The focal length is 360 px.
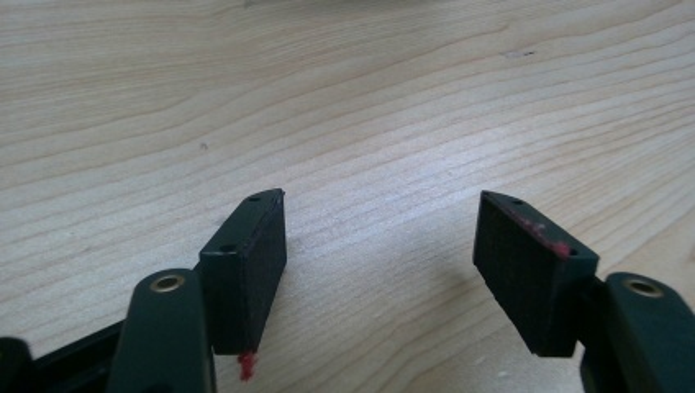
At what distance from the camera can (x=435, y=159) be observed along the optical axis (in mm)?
135

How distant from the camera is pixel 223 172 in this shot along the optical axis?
4.86 inches

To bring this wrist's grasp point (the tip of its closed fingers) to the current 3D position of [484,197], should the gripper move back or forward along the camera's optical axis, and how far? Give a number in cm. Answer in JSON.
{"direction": "back", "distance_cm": 2.1}

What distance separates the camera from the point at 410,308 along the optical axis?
106 mm

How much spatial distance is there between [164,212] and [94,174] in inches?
1.15

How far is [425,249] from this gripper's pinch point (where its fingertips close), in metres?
0.02

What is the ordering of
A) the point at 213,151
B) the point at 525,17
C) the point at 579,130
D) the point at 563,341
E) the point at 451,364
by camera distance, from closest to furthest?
the point at 563,341, the point at 451,364, the point at 213,151, the point at 579,130, the point at 525,17

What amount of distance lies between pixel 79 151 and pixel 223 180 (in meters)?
0.05

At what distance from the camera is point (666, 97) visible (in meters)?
0.17

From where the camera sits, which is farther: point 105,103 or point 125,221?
point 105,103

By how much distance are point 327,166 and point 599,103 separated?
0.424 feet

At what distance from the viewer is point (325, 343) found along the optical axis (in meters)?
0.10

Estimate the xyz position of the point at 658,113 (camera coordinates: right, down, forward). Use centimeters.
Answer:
(14.1, -3.8, 16.1)

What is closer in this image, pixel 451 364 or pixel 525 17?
pixel 451 364

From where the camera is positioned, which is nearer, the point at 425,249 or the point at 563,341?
the point at 563,341

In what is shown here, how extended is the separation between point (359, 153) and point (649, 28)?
0.623 ft

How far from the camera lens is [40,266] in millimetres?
102

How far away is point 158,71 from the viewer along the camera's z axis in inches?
5.64

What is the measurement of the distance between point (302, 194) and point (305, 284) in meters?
0.03

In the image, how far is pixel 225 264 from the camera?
0.215ft

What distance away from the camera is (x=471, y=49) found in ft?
0.56

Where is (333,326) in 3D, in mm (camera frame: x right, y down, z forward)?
(-4, 37, 102)

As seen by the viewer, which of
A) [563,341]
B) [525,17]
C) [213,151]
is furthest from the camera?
[525,17]

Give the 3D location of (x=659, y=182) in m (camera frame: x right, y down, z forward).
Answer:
(0.124, -0.006, 0.140)

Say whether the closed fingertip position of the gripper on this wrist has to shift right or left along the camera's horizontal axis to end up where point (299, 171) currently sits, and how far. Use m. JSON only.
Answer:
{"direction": "left", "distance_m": 0.027}

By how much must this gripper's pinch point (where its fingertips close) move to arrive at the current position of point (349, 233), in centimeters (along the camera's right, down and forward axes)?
(-0.9, 0.4, 0.3)

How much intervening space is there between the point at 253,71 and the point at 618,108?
163 mm
